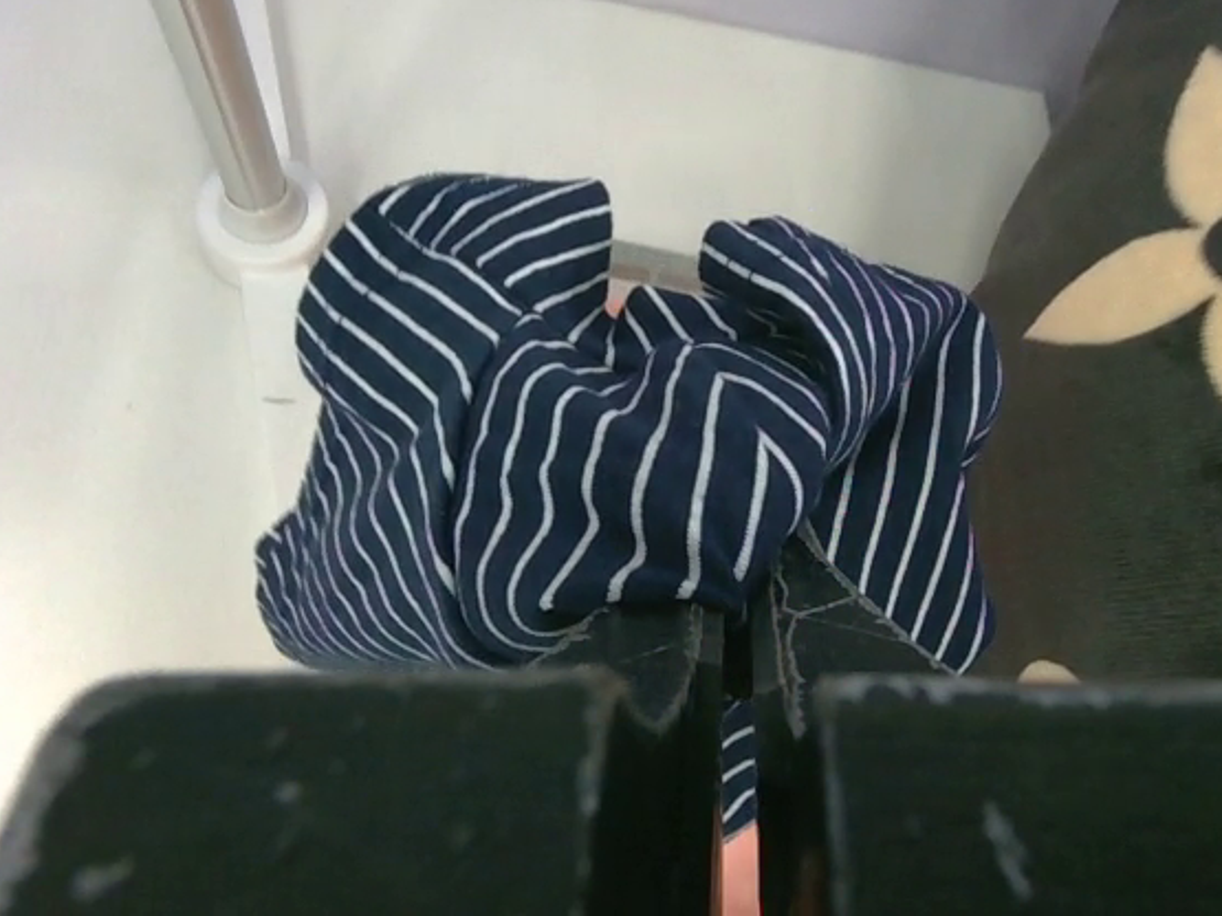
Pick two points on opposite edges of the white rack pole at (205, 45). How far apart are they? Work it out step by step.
Physical span ≈ 2.4 cm
Endpoints: (174, 56), (241, 33)
Apparent span = √((241 - 174)² + (56 - 33)²) = 71 px
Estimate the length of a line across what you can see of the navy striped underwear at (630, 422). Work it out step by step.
Physical span ≈ 11.0 cm
Endpoints: (321, 421), (988, 425)
Apparent span = √((988 - 321)² + (425 - 421)²) = 667 px
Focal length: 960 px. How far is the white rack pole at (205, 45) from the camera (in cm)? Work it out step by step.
Depth = focal length × physical span / apparent span = 960 × 2.4 / 71 = 32.5 cm
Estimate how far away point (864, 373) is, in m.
0.14
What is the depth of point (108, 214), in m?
0.42
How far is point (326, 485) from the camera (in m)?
0.16
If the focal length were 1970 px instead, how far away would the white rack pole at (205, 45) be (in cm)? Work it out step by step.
Depth = focal length × physical span / apparent span = 1970 × 2.4 / 71 = 66.6 cm
